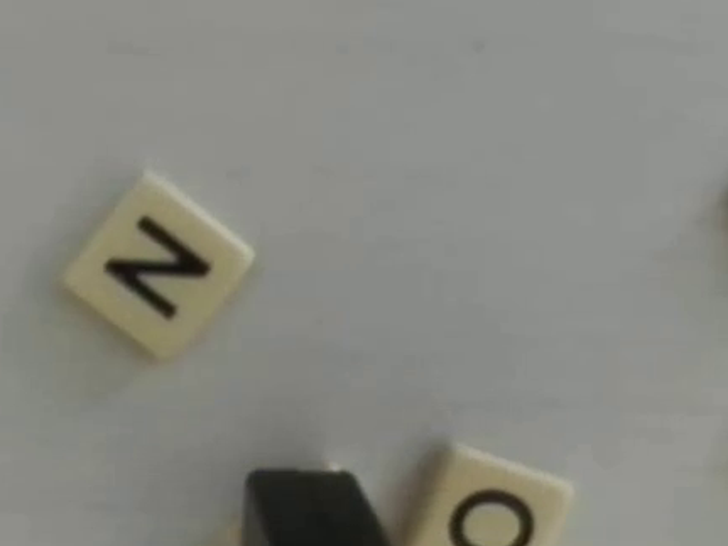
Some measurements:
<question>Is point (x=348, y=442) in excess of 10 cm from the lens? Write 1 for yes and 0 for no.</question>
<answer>1</answer>
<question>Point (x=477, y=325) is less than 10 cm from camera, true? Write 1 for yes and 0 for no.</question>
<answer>0</answer>
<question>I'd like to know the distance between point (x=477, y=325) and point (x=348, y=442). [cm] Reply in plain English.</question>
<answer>The real-world distance between point (x=477, y=325) and point (x=348, y=442) is approximately 2.3 cm.</answer>
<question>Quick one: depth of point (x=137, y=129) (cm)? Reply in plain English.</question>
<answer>Point (x=137, y=129) has a depth from the camera of 16.0 cm.</answer>
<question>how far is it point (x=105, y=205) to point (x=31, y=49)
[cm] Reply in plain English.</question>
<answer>The 3D distance between point (x=105, y=205) and point (x=31, y=49) comes to 2.2 cm.</answer>
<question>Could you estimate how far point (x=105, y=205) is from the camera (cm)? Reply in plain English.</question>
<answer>In camera coordinates, point (x=105, y=205) has a depth of 16.1 cm.</answer>
